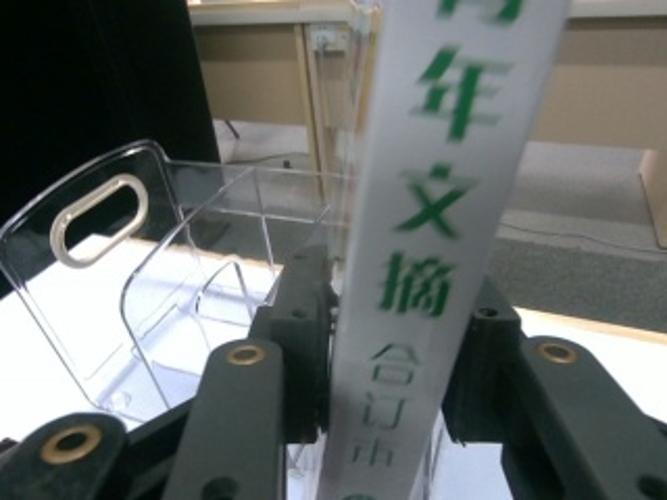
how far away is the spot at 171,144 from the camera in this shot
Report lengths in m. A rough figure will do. approximately 1.45 metres
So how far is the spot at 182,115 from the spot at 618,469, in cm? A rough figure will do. approximately 147 centimetres
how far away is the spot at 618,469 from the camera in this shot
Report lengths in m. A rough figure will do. approximately 0.05 metres
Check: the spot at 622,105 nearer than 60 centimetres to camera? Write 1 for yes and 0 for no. 0
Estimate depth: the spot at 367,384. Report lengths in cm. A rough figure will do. approximately 7 centimetres
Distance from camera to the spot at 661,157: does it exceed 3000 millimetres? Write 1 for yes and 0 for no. 0
